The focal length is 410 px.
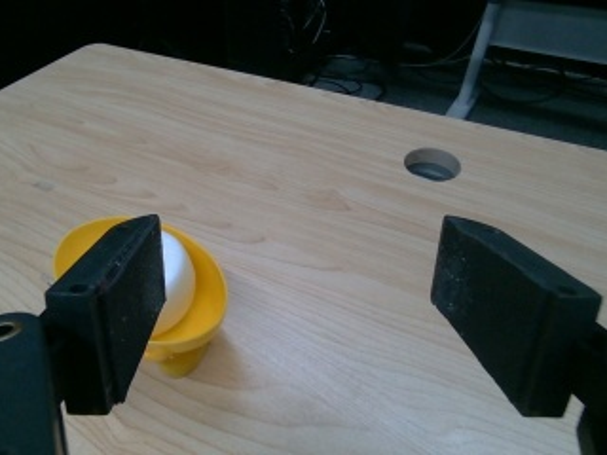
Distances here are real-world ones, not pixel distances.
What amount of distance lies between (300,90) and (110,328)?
462mm

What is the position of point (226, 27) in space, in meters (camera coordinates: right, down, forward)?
(-0.270, -0.703, 1.424)

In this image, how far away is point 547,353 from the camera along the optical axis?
7.2 centimetres

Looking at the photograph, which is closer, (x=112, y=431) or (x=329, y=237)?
(x=112, y=431)

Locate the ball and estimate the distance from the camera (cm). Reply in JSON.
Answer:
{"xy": [177, 275], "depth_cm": 22.7}

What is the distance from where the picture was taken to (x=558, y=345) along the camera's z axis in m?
0.072

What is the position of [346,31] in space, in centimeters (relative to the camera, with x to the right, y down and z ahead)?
(17.9, -83.7, 177.5)

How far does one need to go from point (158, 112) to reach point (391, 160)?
0.267 metres

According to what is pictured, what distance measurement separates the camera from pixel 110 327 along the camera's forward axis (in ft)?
0.219

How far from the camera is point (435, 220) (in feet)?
1.119

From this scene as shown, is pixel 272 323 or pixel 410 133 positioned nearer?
pixel 272 323

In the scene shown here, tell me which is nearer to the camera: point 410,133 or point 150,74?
point 410,133

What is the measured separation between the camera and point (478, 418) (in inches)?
9.29

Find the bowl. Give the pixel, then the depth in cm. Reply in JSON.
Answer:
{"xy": [203, 313], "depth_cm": 23.5}

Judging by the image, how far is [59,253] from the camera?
24.6cm

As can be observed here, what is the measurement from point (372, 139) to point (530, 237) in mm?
167

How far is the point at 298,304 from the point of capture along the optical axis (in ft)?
0.938

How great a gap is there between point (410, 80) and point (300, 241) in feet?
5.353

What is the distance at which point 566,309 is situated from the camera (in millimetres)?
70
